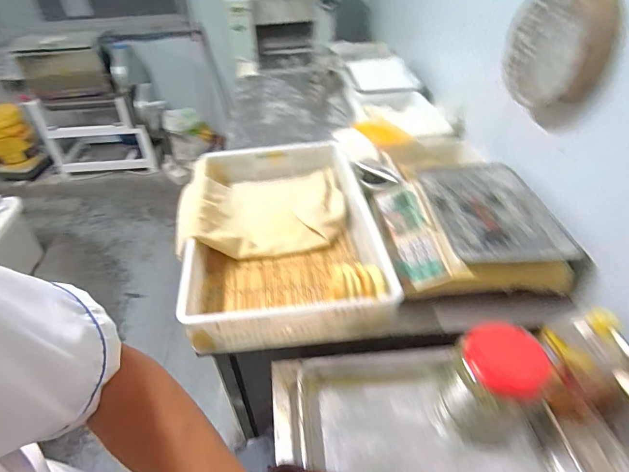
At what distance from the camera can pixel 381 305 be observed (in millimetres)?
664

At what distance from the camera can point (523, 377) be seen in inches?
20.95

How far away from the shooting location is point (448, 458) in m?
0.609

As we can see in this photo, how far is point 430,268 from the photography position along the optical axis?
789mm

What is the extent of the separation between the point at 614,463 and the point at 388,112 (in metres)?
1.295

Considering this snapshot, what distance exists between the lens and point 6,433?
0.227 meters

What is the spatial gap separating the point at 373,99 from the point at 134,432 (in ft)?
4.884

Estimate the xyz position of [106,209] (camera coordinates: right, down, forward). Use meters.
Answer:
(-1.504, -0.194, 2.482)

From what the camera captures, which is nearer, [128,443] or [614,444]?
[128,443]

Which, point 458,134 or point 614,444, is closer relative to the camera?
point 614,444

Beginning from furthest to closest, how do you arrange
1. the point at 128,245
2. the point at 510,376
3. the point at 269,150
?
the point at 128,245, the point at 269,150, the point at 510,376

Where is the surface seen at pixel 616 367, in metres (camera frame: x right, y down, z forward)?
(0.519, 0.228, 0.675)

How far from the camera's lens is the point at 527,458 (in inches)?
22.99

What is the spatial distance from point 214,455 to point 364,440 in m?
0.370

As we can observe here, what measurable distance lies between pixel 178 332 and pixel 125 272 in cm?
60.0

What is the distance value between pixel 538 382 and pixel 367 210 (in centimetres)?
55.6

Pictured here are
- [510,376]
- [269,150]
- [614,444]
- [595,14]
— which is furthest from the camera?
[269,150]

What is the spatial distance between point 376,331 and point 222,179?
2.267 feet

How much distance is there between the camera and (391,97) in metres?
1.539

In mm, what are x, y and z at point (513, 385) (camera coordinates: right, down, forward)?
(278, 210, 535)

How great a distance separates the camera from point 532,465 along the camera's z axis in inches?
22.64

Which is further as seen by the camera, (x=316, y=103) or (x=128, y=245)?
(x=128, y=245)

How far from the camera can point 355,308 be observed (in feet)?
2.167
